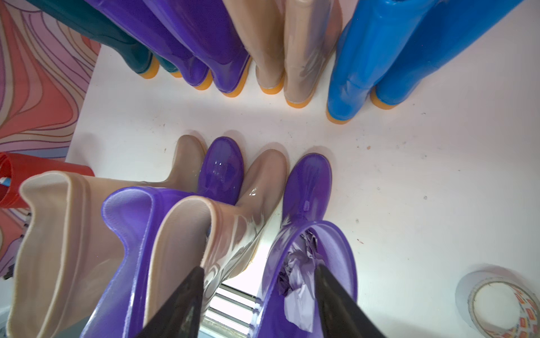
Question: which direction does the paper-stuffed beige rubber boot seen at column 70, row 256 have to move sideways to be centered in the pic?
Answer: right

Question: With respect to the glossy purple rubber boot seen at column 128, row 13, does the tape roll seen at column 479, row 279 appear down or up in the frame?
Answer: down

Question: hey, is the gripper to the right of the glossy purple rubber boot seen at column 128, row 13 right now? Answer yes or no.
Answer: yes

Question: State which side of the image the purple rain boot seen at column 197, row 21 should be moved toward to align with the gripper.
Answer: right

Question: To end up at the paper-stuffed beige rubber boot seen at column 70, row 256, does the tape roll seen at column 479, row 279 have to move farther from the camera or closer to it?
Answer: closer

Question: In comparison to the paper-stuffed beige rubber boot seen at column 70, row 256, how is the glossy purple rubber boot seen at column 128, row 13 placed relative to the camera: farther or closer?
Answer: farther

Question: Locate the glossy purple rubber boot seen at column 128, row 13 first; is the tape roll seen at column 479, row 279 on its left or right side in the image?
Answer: right

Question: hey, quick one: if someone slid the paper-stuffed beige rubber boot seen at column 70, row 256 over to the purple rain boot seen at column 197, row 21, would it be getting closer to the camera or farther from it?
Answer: farther

